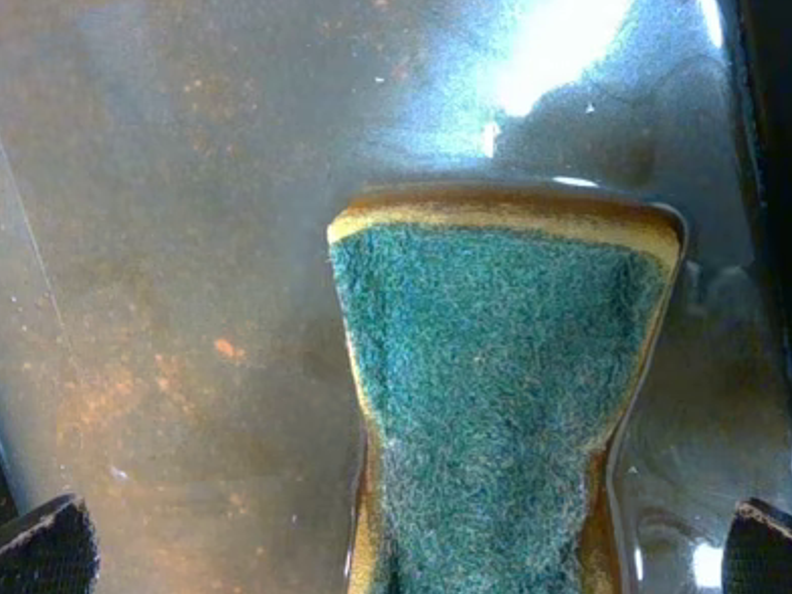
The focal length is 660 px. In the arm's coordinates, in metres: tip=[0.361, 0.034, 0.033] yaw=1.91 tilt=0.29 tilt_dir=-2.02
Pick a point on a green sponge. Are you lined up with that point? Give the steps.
Green sponge: pixel (493, 376)
Going straight down, the gripper lands at: (421, 489)
Offset right in the image ≈ 0.011 m
Offset up in the image ≈ 0.020 m
Image right, in the arm's axes = (cos(yaw), sin(yaw)) = (cos(1.91), sin(1.91)) = (-0.333, 0.943)
Image up, in the arm's axes = (-sin(yaw), cos(yaw)) = (-0.943, -0.333)
Move = offset right × image right + offset up × image up = 0.011 × (-0.333, 0.943) + 0.020 × (-0.943, -0.333) = (-0.023, 0.004) m
New position = tip + move = (0.361, 0.034) + (-0.023, 0.004) = (0.338, 0.038) m
Length of the move = √((-0.023)² + 0.004²) = 0.023 m
Lined up (within 0.02 m)? 0.023 ≥ 0.02, so no
